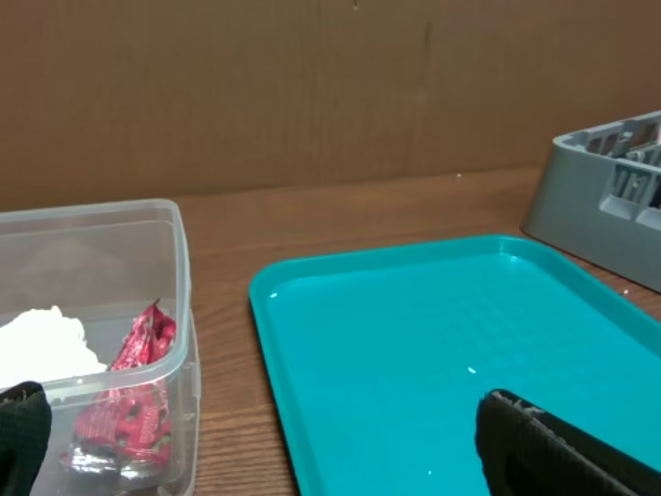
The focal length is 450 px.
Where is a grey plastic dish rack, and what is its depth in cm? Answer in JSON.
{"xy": [609, 214], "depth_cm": 42.0}
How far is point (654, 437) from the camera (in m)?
0.269
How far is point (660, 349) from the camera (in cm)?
32.6
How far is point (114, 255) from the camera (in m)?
0.349
